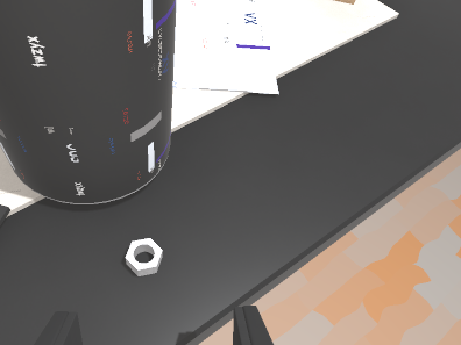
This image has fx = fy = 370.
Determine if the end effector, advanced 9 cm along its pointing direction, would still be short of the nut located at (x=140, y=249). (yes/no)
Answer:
no
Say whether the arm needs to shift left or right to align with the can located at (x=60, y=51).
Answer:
left
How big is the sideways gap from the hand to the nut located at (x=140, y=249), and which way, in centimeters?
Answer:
left by 1 cm
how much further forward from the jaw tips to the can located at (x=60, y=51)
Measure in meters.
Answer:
about 0.02 m
